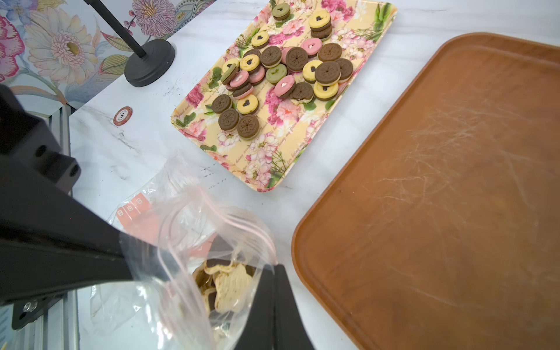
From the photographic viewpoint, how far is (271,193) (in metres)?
0.22

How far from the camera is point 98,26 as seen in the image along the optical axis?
404 mm

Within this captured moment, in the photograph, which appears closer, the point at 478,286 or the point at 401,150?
the point at 478,286

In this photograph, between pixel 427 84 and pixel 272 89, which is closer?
pixel 427 84

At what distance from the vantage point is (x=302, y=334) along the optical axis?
0.06m

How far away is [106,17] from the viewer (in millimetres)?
326

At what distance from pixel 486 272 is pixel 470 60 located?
202mm

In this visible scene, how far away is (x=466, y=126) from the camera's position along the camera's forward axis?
18.8cm

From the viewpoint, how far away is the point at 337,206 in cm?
19.3

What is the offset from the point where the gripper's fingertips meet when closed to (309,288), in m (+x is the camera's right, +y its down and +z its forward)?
(0.029, 0.044, 0.068)

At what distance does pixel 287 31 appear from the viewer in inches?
12.55

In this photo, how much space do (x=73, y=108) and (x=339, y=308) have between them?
0.65 meters

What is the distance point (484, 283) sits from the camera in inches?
5.63

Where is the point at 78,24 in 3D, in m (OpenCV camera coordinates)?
(-0.388, -0.264, 0.387)

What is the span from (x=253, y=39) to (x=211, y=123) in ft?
0.50

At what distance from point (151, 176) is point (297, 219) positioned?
221 mm

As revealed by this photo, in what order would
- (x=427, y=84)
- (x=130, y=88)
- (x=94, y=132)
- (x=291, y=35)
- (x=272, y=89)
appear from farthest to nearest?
(x=130, y=88) → (x=94, y=132) → (x=291, y=35) → (x=272, y=89) → (x=427, y=84)

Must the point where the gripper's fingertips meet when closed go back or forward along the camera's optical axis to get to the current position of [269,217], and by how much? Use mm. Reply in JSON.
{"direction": "forward", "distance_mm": 115}

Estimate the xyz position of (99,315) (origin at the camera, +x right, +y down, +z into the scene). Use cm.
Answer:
(-19.1, 15.2, 21.5)

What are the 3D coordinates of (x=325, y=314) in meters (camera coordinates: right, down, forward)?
(0.044, 0.115, 0.164)

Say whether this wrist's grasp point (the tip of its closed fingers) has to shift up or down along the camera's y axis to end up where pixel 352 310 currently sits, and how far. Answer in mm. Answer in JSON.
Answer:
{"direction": "down", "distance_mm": 58}

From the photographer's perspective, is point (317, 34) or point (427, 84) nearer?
point (427, 84)

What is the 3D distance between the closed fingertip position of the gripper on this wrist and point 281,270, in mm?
11

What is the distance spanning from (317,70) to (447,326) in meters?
0.25

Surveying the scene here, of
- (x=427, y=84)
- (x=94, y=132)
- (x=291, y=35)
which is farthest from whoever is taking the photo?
(x=94, y=132)

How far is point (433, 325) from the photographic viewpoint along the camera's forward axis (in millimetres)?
142

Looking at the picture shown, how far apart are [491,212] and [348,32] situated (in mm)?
256
